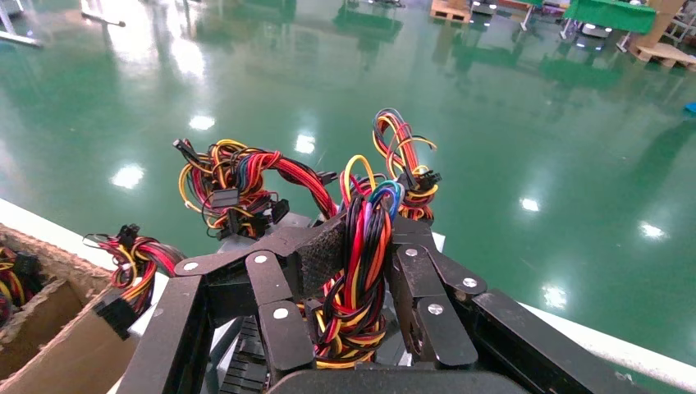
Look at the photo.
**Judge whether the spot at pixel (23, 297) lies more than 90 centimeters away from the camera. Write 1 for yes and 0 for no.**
0

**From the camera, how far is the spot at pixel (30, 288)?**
It's about 38.9 centimeters away.

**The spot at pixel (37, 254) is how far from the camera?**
About 38.3 centimeters.

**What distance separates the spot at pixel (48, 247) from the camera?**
Somewhere near 38.2 centimeters.

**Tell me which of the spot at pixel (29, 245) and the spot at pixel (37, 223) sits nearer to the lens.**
Going with the spot at pixel (29, 245).

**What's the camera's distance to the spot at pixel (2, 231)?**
I'd say 39.1 centimeters.

